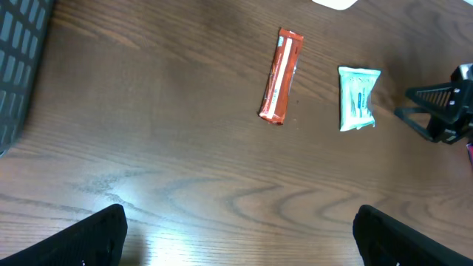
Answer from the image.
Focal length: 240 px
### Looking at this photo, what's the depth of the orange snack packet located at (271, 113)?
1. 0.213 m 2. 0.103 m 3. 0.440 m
3

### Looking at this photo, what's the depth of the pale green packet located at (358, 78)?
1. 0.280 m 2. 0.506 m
2

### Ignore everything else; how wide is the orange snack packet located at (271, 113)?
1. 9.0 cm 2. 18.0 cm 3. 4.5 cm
3

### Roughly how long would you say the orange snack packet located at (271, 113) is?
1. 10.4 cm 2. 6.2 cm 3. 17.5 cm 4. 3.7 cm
3

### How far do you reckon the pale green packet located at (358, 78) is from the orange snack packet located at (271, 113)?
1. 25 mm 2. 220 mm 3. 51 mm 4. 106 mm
2

